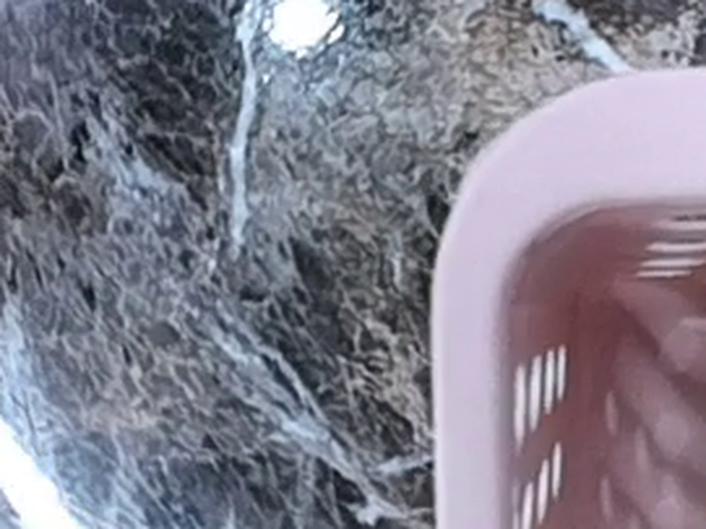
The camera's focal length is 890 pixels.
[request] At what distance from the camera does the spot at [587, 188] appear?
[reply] 7.0 cm.
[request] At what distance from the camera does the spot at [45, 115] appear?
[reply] 18.5 cm.
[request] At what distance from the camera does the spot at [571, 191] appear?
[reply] 7.0 cm.
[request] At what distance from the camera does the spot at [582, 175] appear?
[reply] 7.0 cm.
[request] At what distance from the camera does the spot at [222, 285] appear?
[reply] 17.0 cm.
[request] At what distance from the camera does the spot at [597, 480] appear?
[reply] 14.3 cm.
